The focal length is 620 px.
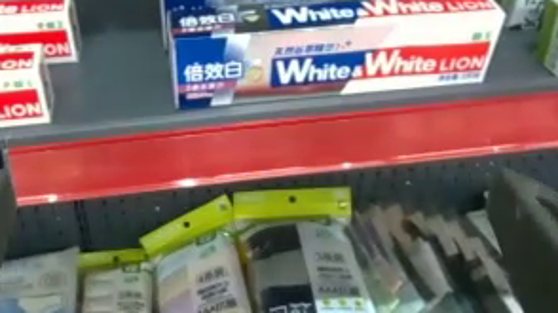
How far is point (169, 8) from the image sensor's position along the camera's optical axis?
0.487 meters

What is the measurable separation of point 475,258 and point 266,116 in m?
0.520

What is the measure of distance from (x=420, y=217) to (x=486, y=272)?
11.5cm

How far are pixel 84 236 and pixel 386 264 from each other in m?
0.402

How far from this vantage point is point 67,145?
1.361 feet

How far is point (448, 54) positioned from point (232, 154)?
0.167 meters

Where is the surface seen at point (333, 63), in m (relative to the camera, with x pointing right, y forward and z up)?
(0.035, 0.449, 0.063)

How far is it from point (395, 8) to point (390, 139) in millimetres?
89

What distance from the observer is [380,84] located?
468 millimetres

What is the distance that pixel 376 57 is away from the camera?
0.454m

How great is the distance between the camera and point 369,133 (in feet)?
1.497

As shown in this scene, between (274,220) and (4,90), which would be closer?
(4,90)

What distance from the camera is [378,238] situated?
849mm

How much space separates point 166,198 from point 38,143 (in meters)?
0.416

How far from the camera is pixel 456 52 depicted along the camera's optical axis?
466 mm

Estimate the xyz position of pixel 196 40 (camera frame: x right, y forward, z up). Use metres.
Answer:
(-0.056, 0.415, 0.075)

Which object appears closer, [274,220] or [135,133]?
[135,133]

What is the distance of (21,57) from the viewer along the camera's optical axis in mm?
411

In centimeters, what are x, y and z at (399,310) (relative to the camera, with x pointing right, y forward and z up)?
(14.1, 76.1, -18.5)

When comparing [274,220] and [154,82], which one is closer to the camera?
[154,82]

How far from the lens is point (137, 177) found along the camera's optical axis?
0.428 metres
